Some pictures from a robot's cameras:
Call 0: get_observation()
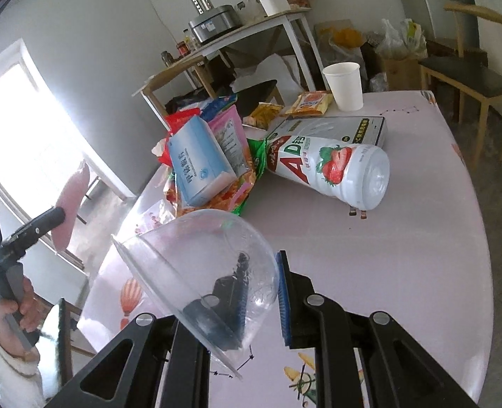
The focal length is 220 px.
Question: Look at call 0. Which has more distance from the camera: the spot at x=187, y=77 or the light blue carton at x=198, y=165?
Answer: The spot at x=187, y=77

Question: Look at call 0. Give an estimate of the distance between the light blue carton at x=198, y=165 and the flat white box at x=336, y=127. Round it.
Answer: 20 cm

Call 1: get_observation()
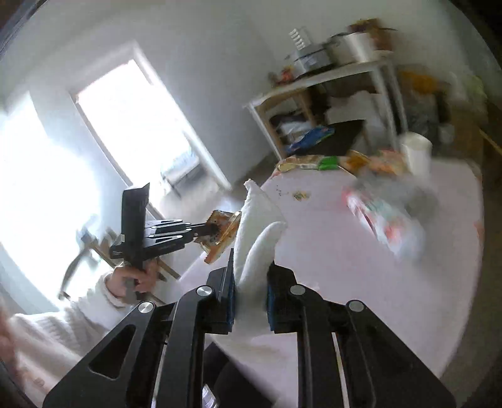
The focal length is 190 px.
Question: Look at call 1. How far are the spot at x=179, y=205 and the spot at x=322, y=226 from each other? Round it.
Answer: 230 cm

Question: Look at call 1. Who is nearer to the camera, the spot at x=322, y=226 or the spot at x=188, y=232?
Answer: The spot at x=188, y=232

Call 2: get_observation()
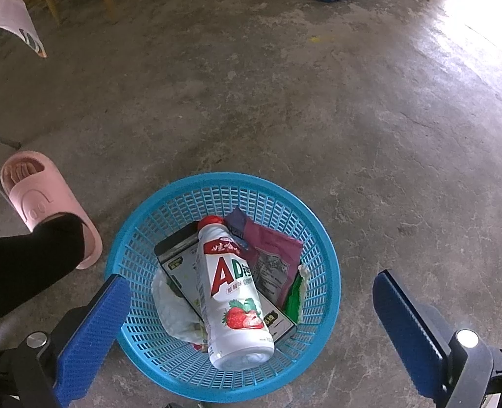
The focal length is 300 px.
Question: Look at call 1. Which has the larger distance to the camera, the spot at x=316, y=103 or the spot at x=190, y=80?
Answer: The spot at x=190, y=80

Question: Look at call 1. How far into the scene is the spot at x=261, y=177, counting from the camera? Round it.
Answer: 195 cm

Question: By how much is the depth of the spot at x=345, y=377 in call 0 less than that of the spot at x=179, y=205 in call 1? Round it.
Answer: 239 cm

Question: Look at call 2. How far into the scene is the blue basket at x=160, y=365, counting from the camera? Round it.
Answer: 28 cm

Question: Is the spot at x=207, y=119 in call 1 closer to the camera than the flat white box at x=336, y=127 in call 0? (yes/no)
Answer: No

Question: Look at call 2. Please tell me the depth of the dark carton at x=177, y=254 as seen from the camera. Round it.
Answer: 41 cm

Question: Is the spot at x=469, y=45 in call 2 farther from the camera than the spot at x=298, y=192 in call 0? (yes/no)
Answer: Yes

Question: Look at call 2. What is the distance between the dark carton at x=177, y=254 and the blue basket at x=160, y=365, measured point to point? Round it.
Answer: 16 cm

